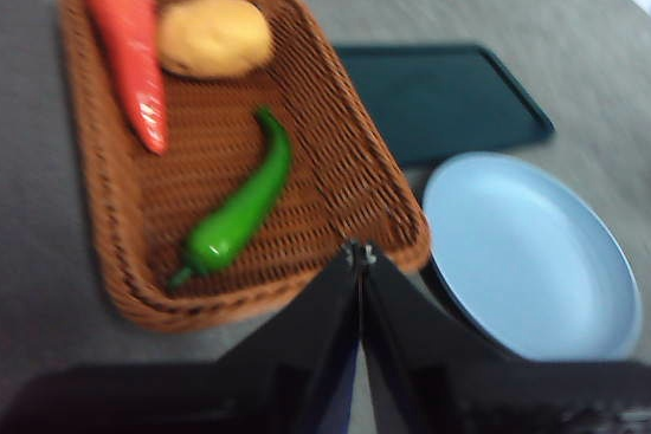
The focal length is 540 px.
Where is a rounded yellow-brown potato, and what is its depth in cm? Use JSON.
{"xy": [213, 34], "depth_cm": 39.5}
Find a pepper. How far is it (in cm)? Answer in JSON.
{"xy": [221, 235], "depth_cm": 31.4}
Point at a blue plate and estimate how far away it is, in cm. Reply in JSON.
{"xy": [529, 261], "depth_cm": 45.6}
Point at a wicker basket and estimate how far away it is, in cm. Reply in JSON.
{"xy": [347, 190], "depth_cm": 39.4}
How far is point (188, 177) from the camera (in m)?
0.370
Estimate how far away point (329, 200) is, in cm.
40.1
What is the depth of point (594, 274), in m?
0.476
